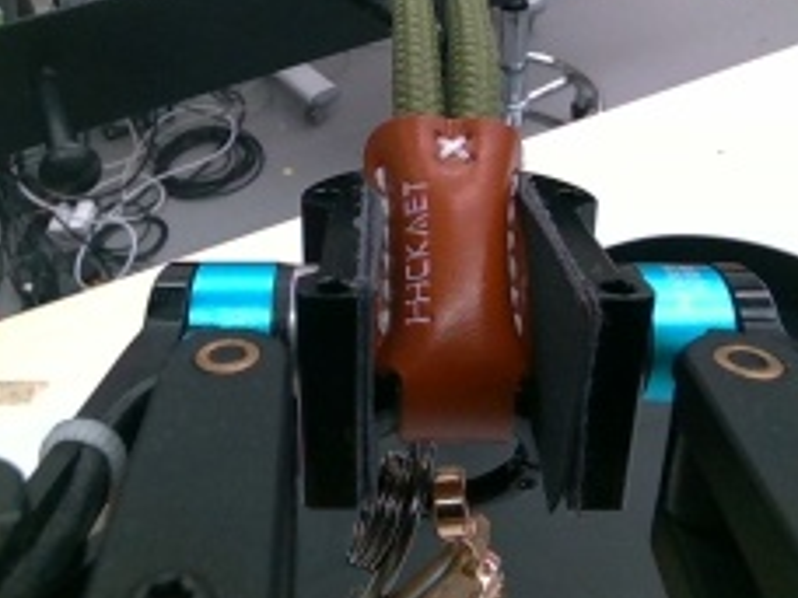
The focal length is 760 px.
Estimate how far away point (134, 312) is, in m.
0.367
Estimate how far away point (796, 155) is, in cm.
38.8
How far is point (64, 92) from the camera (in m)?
0.146
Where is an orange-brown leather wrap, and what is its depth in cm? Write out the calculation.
Location: (442, 162)
Endpoints: (440, 122), (456, 440)
Size in pixels = √((456 - 440)² + (440 - 122)²) = 318 px
Real size ≈ 4.2 cm
Distance from the camera = focal length × real size / size in pixels = 760 × 4.2 / 318 = 10.0 cm
